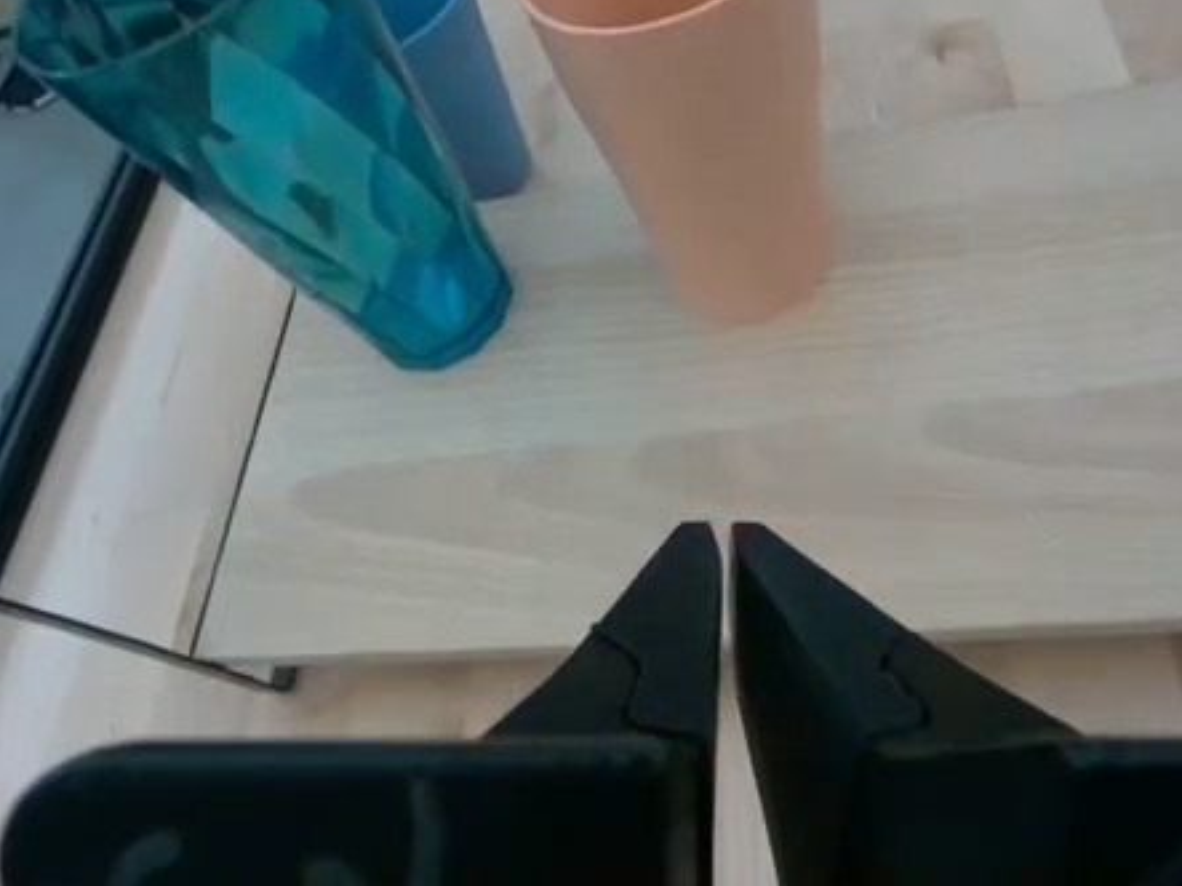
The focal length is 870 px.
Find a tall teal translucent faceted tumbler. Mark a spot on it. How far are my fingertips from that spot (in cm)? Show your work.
Where the fingertips would meet: at (724, 569), depth: about 11.0 cm
Tall teal translucent faceted tumbler: at (201, 33), depth: about 20.0 cm
Ahead = object depth - fingertip depth = 20.0 - 11.0 = 9.0 cm
Right of the fingertips: about -11.4 cm
Down from the fingertips: about -10.9 cm
Total distance = sqrt(ahead^2 + right^2 + down^2) = sqrt(9.0^2 + (-11.4)^2 + (-10.9)^2) = 18.2 cm
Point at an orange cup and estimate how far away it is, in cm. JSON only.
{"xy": [676, 38], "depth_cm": 19.7}
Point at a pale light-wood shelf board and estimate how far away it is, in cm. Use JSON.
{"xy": [1108, 412], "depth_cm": 25.5}
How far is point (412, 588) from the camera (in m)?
0.293
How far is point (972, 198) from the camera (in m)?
0.306
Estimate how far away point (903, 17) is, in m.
0.424
